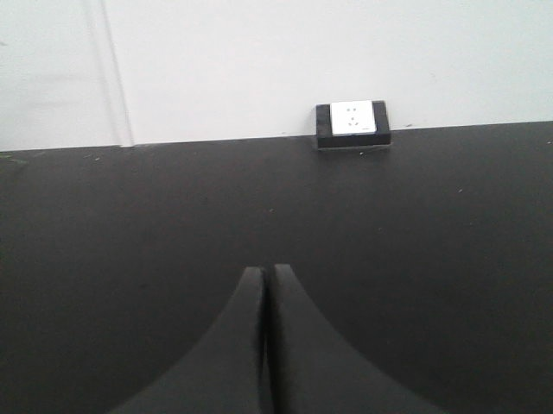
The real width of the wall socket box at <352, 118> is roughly nine centimetres.
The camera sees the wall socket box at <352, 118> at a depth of eighty-seven centimetres.
